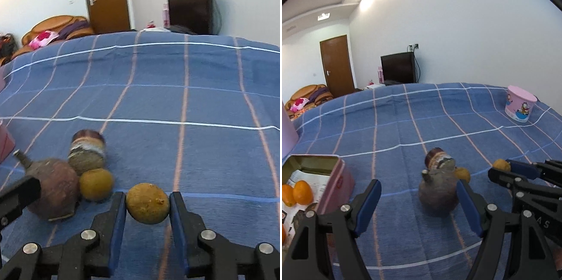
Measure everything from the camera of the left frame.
Input: width check, the small yellow-brown fruit at [147, 203] vs 0.01 meters: is it wider
[A] Yes
[B] No
Output: [A]
Input: What's nearer the camera in this picture, the small yellow-brown fruit at [147, 203] or the blue checked cloth at [223, 106]?
[A] the small yellow-brown fruit
[B] the blue checked cloth
Output: [A]
